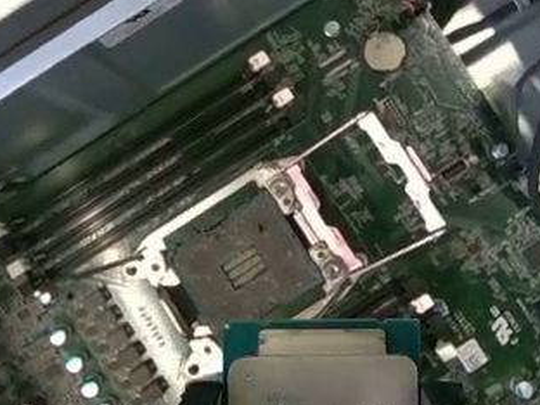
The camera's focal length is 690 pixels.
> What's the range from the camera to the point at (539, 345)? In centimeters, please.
It's about 33.2 centimeters away.
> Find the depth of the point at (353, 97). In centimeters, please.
Close to 33.2 centimeters.
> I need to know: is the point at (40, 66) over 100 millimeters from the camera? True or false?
True
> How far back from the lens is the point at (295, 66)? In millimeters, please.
Roughly 333 millimeters from the viewpoint.
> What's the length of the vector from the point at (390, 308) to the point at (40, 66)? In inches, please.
About 8.1 inches, straight-line.
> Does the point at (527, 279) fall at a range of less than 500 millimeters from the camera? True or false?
True
